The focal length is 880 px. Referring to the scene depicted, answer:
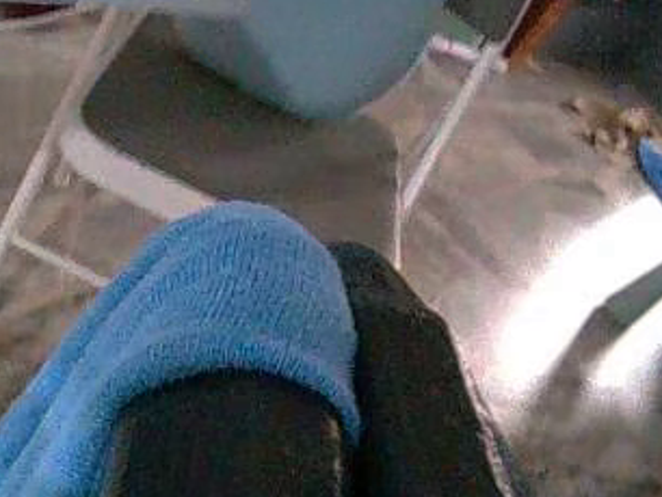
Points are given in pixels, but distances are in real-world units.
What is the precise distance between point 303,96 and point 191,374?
97.7 centimetres

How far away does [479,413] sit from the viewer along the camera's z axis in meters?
0.074

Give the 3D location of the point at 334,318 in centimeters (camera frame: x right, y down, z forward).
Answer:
(0.0, 0.6, 7.6)

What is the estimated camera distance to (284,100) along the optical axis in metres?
1.028

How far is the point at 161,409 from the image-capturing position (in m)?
0.063

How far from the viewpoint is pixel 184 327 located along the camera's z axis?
6.7cm

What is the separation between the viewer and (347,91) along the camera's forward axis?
101.8cm

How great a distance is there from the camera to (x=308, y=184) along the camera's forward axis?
3.482 ft

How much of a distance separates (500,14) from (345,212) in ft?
0.936

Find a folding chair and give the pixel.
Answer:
[243, 137]

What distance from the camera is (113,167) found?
2.886 feet

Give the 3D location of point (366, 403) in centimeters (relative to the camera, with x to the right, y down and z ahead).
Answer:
(0.3, 1.2, 7.1)

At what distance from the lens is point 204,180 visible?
0.947 m
